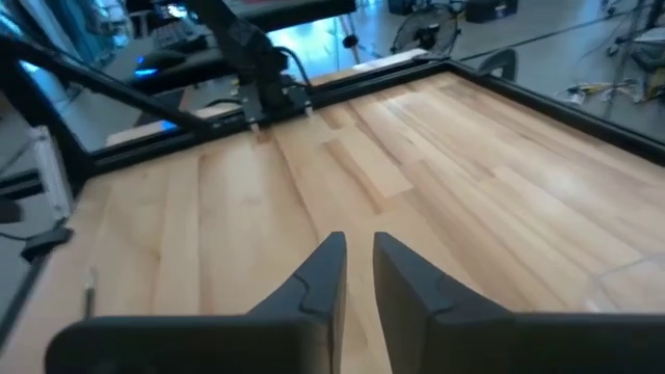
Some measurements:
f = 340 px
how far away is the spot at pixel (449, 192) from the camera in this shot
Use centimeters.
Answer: 40.4
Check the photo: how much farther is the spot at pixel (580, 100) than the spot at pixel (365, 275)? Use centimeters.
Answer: 174.4
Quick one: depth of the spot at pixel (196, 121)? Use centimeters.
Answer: 60.7
